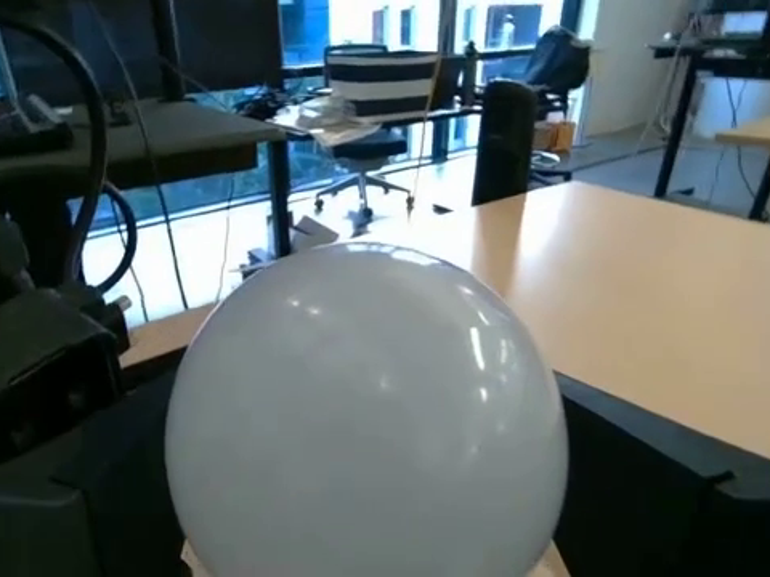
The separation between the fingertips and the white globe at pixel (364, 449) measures 47 millimeters.
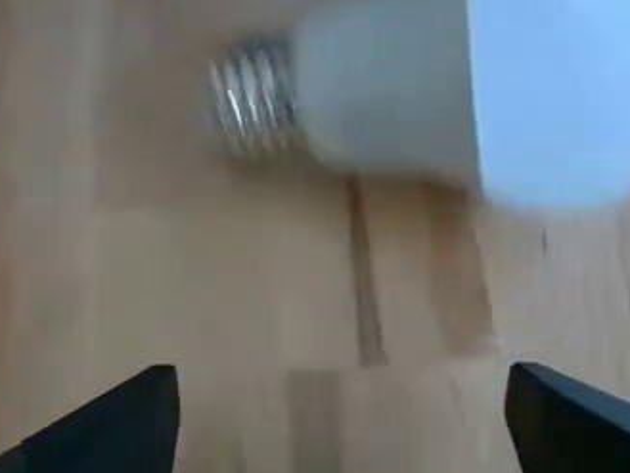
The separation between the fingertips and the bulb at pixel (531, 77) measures 58 millimeters.
